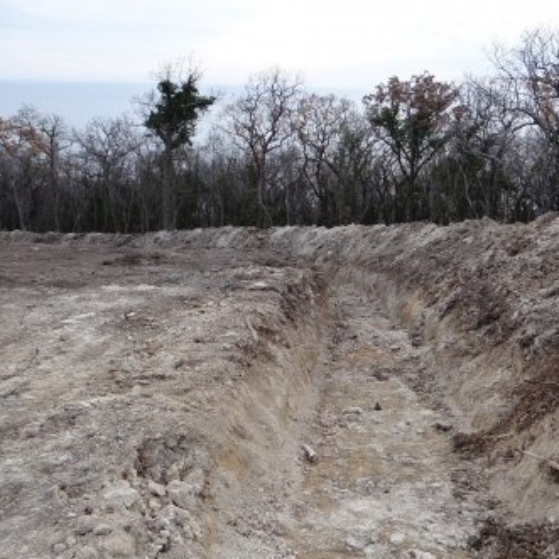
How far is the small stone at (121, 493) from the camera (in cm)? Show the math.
Edges: (102, 496), (140, 496)
True size ≈ 28.3 cm
Apparent size = 140 − 102 = 38 px
Focal length ≈ 630 px
Distance = focal length × true size ÷ apparent size = 630 × 28.3 ÷ 38 = 469.2 cm
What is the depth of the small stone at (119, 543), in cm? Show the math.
Edges: (102, 544), (136, 544)
True size ≈ 22.3 cm
Apparent size = 136 − 102 = 34 px
Distance = focal length × true size ÷ apparent size = 630 × 22.3 ÷ 34 = 413.2 cm
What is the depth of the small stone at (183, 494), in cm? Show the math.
Edges: (167, 493), (195, 493)
True size ≈ 22.4 cm
Apparent size = 195 − 167 = 28 px
Distance = focal length × true size ÷ apparent size = 630 × 22.4 ÷ 28 = 504.0 cm
